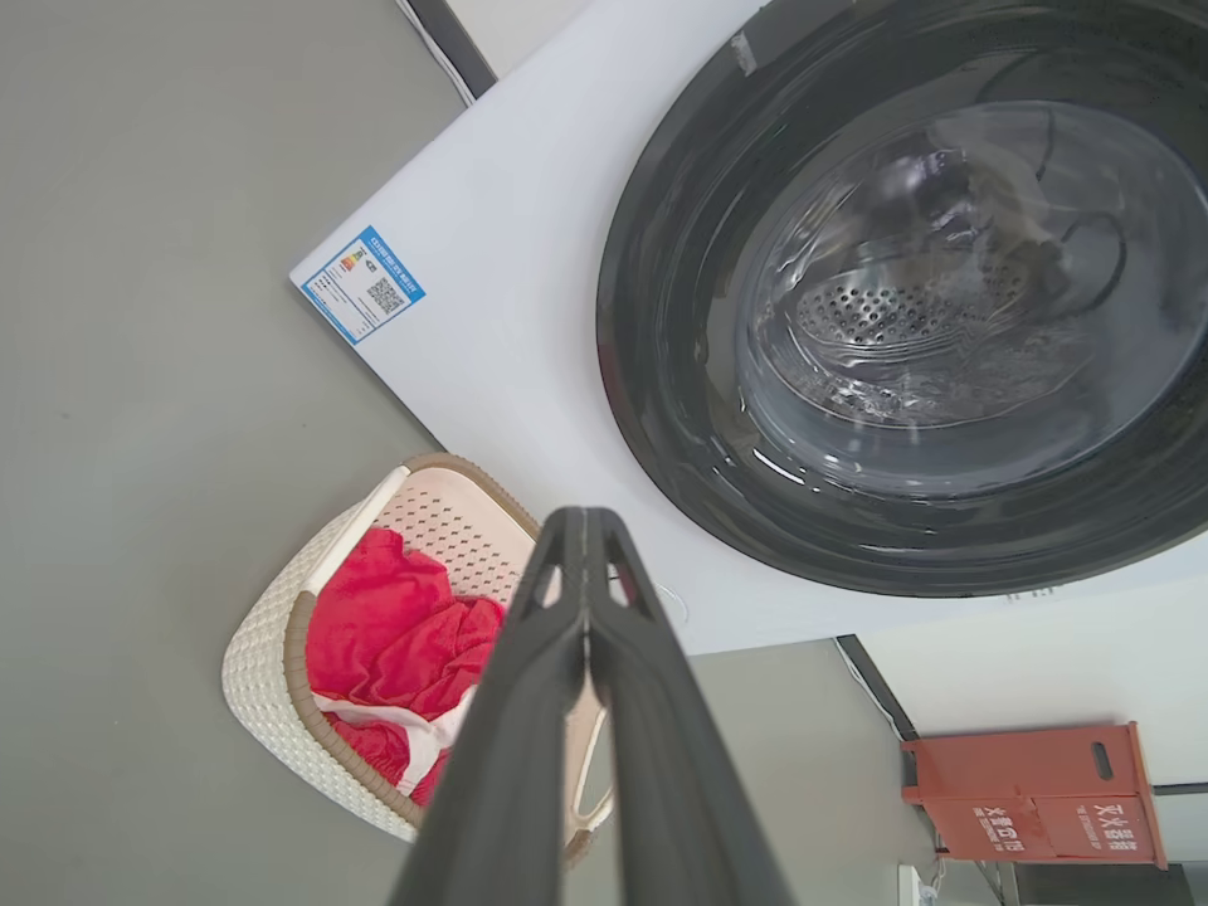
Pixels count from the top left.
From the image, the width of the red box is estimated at 33 cm.
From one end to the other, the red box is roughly 50 cm.
